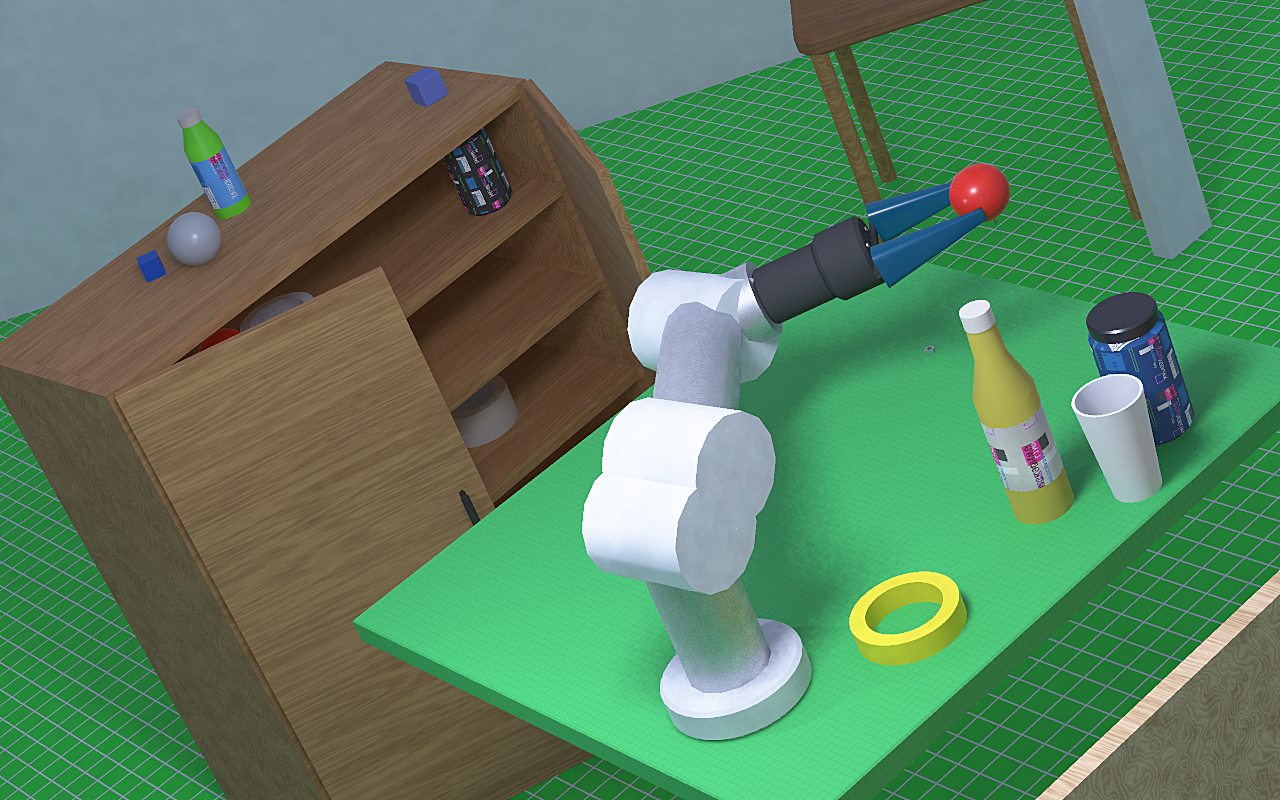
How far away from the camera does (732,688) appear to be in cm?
269.9

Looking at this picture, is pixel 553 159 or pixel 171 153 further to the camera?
pixel 171 153

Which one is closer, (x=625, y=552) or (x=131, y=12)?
(x=625, y=552)

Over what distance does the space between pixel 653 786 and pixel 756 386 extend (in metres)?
0.761

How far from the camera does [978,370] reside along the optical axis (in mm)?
2739

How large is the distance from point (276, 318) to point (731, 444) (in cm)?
101.3

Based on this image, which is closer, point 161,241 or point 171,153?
point 161,241

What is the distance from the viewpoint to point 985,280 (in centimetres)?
322.1

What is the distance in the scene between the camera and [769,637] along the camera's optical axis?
108.18 inches

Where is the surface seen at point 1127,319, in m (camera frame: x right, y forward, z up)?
(0.463, 2.785, 0.076)

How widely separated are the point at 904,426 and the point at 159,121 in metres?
2.795

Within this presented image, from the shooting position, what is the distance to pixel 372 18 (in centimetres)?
539.8

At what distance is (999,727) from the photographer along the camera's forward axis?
3.612 metres

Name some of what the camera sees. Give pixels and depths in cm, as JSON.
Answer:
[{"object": "cup", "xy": [1120, 435], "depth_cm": 273.1}]

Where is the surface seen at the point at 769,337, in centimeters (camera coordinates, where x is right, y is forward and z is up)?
(13.2, 299.5, 6.4)

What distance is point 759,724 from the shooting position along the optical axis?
105.77 inches

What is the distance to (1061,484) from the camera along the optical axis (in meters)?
2.795

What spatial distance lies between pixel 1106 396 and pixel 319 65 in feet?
9.606
